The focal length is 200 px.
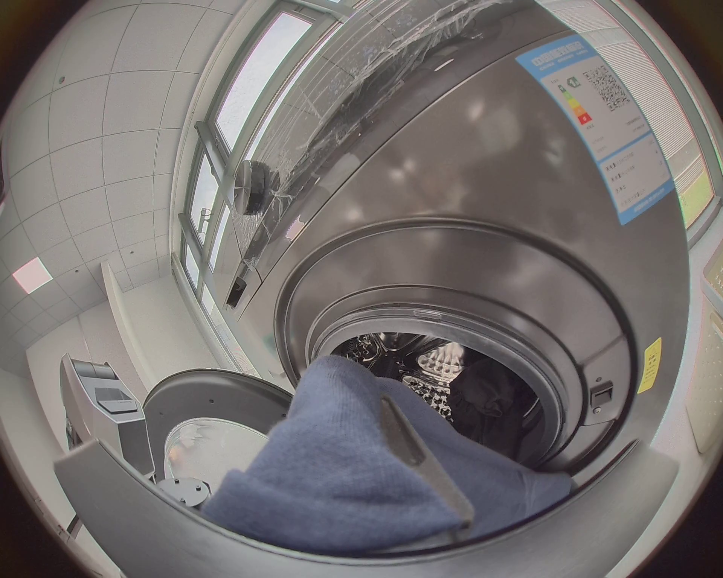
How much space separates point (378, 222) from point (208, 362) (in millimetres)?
3521

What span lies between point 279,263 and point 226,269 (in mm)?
156

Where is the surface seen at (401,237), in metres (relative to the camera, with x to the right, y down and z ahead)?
(0.027, -0.035, 0.129)

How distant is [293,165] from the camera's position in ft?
0.457

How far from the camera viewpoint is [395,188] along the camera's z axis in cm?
11.5

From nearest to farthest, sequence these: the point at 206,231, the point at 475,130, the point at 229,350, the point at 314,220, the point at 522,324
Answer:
the point at 475,130 → the point at 522,324 → the point at 314,220 → the point at 206,231 → the point at 229,350

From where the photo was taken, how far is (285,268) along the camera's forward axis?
20.1 cm

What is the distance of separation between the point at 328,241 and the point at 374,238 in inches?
1.67

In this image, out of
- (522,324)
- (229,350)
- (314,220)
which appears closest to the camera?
(522,324)

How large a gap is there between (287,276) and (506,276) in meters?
0.199

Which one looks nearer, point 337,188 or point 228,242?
point 337,188

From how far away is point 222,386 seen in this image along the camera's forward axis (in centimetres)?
26.1

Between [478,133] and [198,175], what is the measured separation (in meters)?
2.852

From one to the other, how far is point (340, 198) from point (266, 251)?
0.383 feet

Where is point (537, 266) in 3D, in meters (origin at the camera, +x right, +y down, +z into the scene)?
(0.104, -0.013, 0.091)

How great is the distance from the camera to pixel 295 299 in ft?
0.733

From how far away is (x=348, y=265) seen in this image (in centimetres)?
16.5

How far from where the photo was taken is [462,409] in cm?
32.4

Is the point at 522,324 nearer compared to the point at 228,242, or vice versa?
the point at 522,324

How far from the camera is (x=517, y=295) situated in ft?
0.348

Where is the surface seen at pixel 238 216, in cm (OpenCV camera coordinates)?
(-16.2, -9.4, 22.1)

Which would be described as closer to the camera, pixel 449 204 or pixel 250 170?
pixel 449 204

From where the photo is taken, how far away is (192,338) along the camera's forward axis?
240.3 centimetres
